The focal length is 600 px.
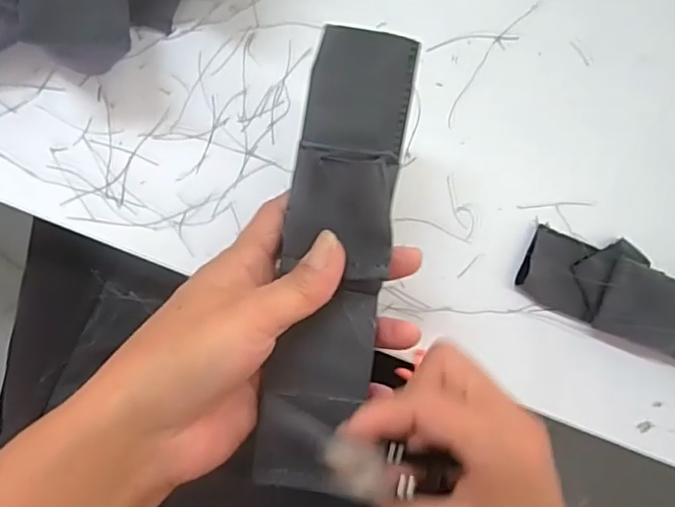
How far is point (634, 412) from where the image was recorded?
37.7 centimetres

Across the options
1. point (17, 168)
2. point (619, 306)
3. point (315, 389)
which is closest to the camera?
point (315, 389)

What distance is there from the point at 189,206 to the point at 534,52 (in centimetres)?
22.5

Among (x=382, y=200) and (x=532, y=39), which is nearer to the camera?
(x=382, y=200)

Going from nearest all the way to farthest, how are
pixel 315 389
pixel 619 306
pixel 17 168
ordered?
pixel 315 389 < pixel 17 168 < pixel 619 306

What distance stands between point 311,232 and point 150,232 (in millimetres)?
124

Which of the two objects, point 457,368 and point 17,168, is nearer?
point 457,368

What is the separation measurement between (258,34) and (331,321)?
0.576 feet

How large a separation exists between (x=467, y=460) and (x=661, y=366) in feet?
0.744

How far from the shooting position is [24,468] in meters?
0.194

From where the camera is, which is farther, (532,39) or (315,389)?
(532,39)

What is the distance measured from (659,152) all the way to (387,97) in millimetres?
220

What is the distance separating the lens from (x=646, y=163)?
1.253 ft

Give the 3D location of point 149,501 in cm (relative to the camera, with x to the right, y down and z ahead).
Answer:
(-6.8, 8.9, 21.2)

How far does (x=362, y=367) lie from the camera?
256mm

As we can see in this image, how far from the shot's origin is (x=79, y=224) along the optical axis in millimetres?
320

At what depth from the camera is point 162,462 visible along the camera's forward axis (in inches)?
8.10

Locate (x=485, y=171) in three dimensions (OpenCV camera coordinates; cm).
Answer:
(8.9, -4.9, 35.8)

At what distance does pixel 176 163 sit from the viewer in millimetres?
329

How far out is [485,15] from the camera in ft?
1.171

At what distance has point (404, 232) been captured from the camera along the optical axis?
1.146 ft

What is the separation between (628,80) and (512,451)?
268mm

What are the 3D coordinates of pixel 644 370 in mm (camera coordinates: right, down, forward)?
(193, 74, 375)
